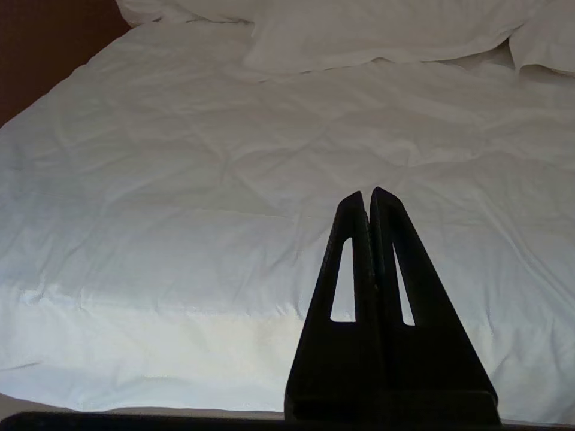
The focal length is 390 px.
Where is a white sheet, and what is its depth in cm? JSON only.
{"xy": [144, 199], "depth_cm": 59.8}
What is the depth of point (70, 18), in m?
1.839
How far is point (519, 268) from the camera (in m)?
0.493
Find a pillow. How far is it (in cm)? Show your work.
Position in the image: (315, 35)
Opposite edges: (253, 36), (508, 36)
Size in pixels = 508 - 253 = 255 px
True size ≈ 59.3 cm
Depth = focal length * true size / size in pixels = 390 * 59.3 / 255 = 90.7 cm
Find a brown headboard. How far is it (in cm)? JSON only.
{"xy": [22, 41], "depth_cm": 160.7}
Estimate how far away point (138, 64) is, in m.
0.953
